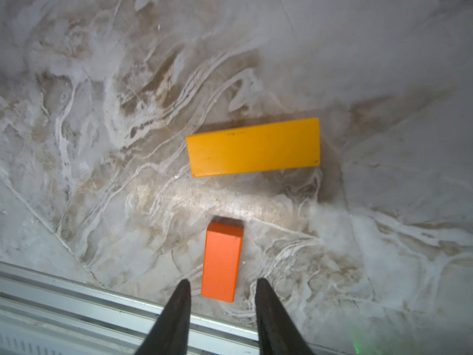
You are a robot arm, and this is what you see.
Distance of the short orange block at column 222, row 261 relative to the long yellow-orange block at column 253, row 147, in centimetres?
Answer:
8.9 cm
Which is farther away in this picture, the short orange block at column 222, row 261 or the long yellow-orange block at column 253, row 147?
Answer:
The short orange block
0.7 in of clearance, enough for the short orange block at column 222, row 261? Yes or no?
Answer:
No
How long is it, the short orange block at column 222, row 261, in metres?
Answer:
0.062 m
